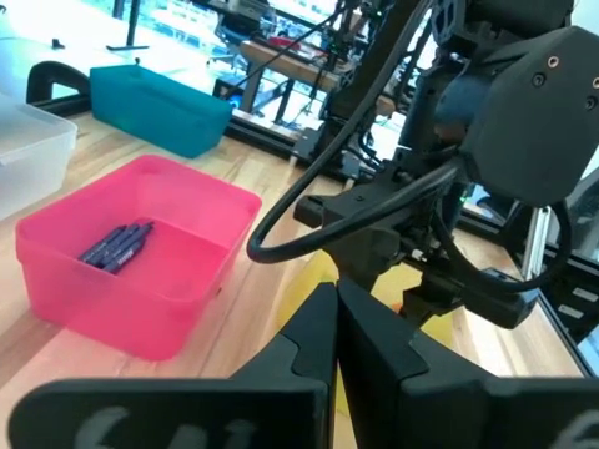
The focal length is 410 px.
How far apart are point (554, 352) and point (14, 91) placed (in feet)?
9.853

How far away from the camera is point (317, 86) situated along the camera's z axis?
1.864m

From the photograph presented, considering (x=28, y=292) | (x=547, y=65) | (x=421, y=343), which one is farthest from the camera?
(x=28, y=292)

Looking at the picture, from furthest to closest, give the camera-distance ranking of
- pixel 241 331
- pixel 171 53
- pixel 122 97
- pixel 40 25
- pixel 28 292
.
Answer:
1. pixel 171 53
2. pixel 40 25
3. pixel 122 97
4. pixel 241 331
5. pixel 28 292

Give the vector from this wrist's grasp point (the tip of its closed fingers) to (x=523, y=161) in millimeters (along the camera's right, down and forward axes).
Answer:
(87, -47, 64)

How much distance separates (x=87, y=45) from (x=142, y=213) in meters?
3.887

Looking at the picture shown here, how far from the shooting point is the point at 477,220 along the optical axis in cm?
77.1

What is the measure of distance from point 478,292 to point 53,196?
0.392m

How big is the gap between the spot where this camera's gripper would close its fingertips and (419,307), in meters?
0.182

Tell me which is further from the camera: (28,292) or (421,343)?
(28,292)

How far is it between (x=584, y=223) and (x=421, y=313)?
2202 millimetres

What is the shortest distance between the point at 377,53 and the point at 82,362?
50.8 centimetres

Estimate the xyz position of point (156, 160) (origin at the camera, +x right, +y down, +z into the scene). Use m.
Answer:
(-0.142, -0.064, 0.400)

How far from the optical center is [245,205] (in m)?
0.406

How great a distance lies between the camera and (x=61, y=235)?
0.299m

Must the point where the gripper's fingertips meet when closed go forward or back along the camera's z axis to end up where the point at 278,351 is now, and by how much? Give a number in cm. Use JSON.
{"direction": "back", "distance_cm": 4.3}

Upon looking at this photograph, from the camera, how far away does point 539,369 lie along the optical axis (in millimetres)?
447

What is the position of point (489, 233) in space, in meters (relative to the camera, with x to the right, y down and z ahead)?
(0.350, 0.017, 0.743)

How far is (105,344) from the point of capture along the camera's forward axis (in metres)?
0.278

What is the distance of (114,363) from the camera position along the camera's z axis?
26.9 cm

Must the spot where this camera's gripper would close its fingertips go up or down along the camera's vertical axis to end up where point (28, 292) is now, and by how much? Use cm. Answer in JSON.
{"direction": "down", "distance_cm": 2.6}

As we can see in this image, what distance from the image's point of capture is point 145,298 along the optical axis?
0.248 metres

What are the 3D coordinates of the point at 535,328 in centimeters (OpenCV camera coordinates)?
(31.0, 13.6, 52.6)

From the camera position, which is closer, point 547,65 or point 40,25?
point 547,65

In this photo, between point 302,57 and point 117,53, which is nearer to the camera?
point 302,57

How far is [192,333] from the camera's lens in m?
0.316

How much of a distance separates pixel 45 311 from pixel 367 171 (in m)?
0.599
